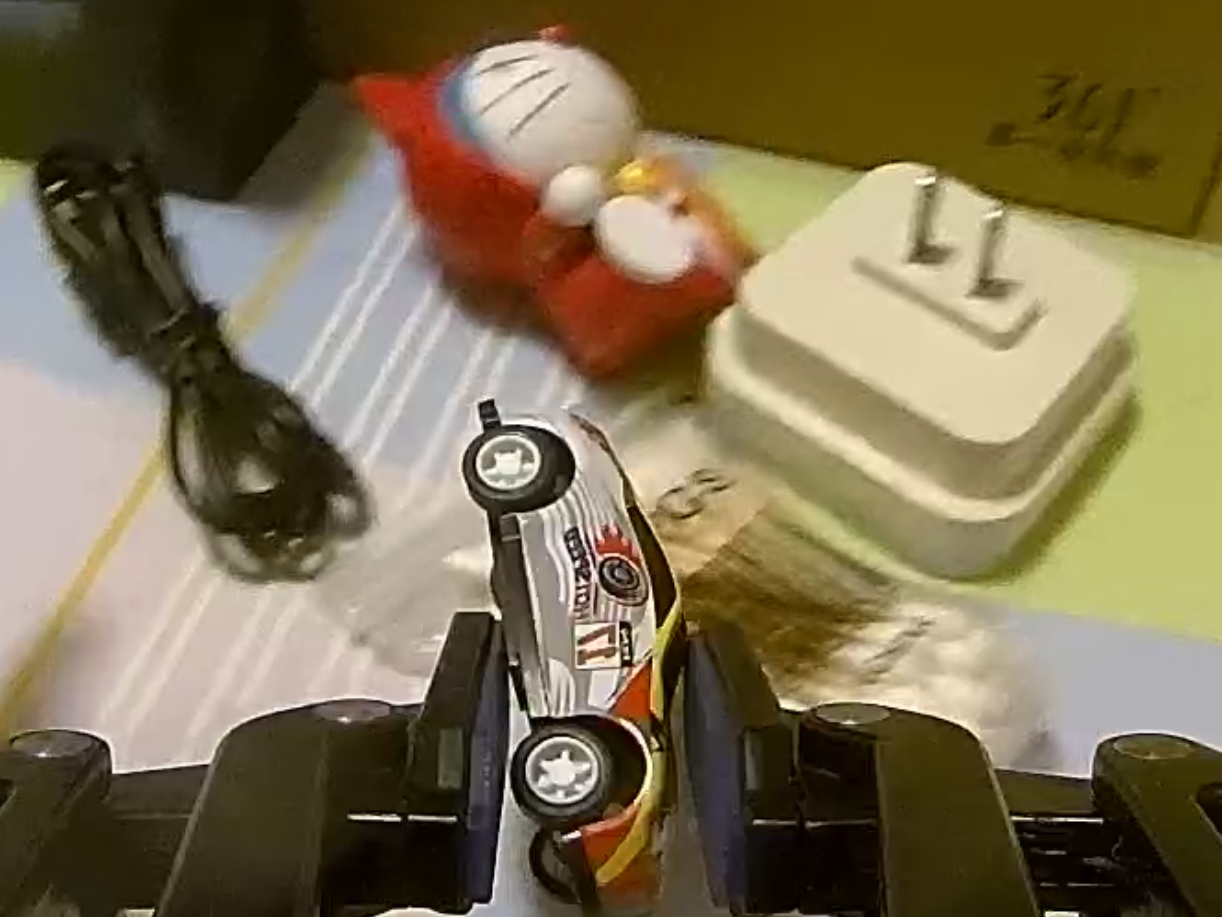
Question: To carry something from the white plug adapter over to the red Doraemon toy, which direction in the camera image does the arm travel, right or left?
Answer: left

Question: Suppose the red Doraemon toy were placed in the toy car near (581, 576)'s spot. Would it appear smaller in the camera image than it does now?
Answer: no

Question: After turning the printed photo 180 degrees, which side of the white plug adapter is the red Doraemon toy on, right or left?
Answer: right

